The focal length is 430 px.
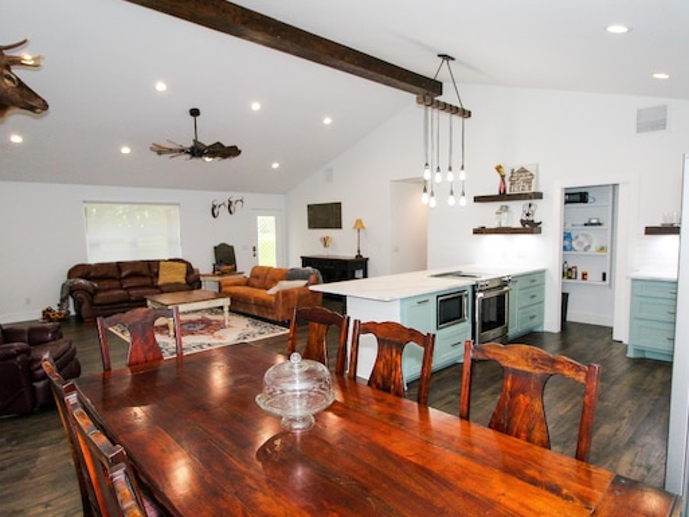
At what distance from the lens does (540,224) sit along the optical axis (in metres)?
6.16

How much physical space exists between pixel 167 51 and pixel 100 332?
3880 mm

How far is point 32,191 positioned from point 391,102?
631 centimetres

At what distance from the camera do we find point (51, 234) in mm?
7320

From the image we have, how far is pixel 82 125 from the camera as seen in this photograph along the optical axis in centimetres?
596

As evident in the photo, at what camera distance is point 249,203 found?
989cm

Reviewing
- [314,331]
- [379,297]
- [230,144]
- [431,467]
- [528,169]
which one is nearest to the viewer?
[431,467]

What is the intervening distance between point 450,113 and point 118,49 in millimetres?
4458

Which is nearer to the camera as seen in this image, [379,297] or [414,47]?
[379,297]

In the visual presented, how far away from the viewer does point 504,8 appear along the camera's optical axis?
3113 mm

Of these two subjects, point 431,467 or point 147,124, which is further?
point 147,124

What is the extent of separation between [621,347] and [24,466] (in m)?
5.97

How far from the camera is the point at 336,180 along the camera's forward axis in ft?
30.1

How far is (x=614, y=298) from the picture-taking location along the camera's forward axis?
19.3ft

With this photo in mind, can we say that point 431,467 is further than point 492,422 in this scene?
No

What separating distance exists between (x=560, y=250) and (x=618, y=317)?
1102 mm

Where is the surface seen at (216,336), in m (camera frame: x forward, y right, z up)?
(5.81, -1.76, -1.07)

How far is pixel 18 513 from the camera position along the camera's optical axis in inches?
87.0

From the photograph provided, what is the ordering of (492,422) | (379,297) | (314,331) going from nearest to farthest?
(492,422) → (314,331) → (379,297)

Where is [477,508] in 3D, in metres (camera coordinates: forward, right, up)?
(1.13, 0.34, -0.65)

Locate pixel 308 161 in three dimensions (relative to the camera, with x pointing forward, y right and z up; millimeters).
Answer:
(9006, -773, 2019)

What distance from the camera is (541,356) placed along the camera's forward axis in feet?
5.23

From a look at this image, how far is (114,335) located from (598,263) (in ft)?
22.9
